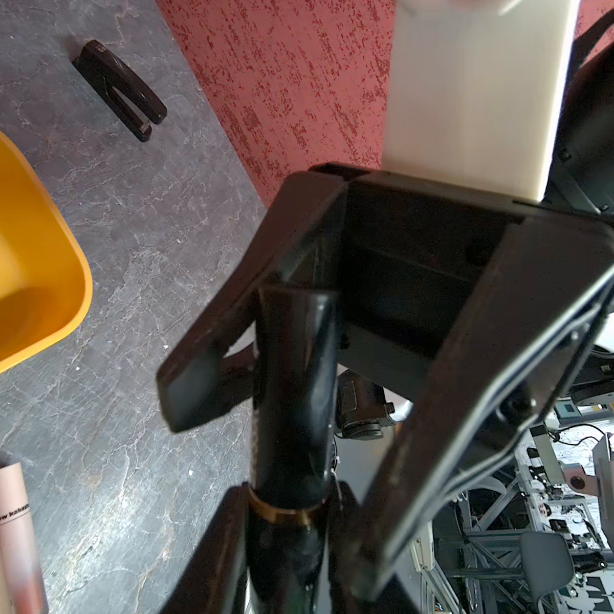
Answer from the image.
For a two-finger grasp, how wide is the black stapler at (x=123, y=90)? In centimetres, please. A rough figure will do. Answer in JSON.
=> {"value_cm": 5}
What is the distance between the camera and the black stapler at (x=123, y=90)? In centimetres, please. A rough figure will do. Answer in JSON.
=> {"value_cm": 41}
